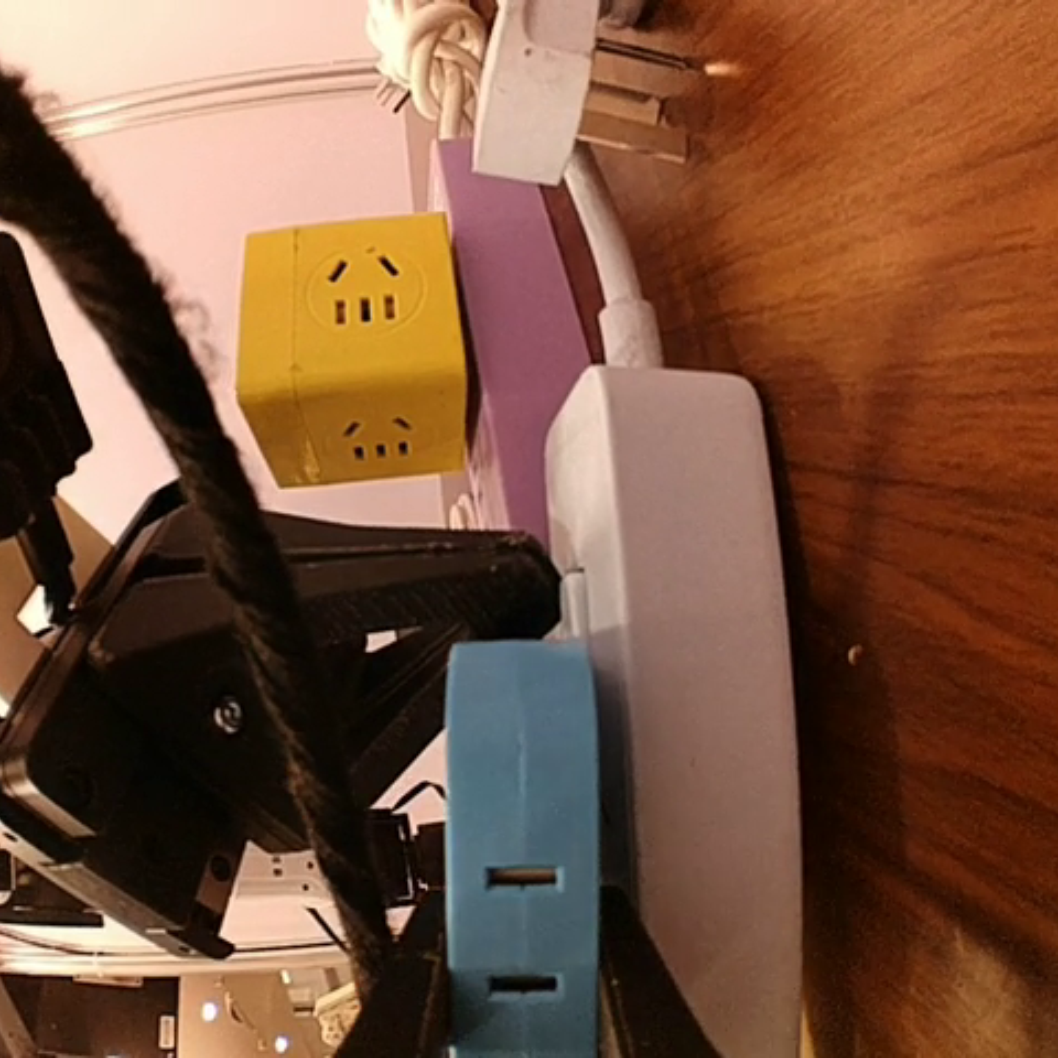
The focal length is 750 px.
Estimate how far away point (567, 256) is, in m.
0.202
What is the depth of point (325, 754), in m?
0.080
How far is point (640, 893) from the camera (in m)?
0.084
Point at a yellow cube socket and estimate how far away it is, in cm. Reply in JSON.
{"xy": [351, 364], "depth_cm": 17.8}
